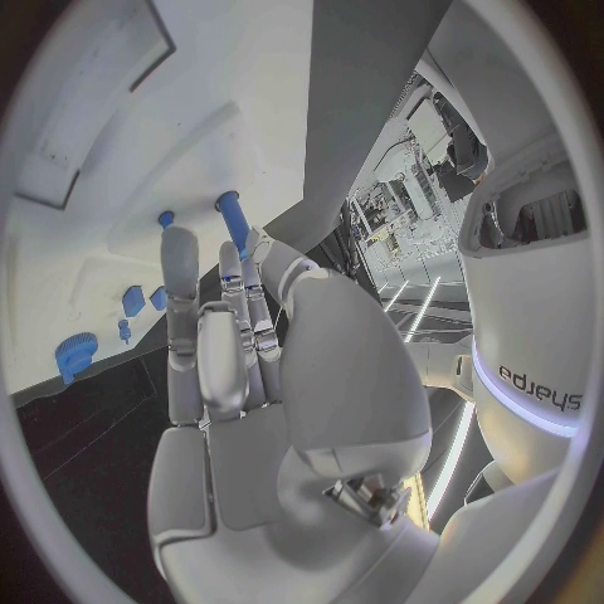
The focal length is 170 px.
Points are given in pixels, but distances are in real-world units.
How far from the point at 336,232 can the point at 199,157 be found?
0.71 m

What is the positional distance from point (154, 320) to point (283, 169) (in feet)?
0.86

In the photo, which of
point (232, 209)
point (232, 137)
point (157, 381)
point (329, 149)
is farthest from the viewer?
point (157, 381)

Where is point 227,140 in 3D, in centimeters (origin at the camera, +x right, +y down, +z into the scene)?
(-4.3, -8.0, 8.2)

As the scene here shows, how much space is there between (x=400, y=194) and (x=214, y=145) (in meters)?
3.46

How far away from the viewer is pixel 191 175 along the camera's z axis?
0.08m

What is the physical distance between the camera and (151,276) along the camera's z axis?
0.13 m

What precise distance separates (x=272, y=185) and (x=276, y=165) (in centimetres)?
2.5

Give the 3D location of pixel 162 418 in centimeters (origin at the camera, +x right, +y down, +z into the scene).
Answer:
(-65.9, 46.4, 60.9)

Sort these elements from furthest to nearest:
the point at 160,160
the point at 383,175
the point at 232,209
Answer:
the point at 383,175, the point at 232,209, the point at 160,160

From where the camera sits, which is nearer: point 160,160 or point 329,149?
point 160,160

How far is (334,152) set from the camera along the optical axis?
16.7 centimetres

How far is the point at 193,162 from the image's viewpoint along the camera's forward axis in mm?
77

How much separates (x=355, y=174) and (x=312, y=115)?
7.70 inches

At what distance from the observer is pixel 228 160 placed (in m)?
0.10

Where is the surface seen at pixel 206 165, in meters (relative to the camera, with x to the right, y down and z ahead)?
(-0.057, -0.070, 0.086)

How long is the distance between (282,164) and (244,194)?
41mm

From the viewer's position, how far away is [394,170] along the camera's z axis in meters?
2.03

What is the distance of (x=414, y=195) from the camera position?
2194 millimetres

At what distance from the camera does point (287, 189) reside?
180 mm

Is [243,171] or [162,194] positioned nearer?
[162,194]

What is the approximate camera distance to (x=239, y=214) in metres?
0.12

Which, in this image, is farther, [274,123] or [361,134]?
[361,134]
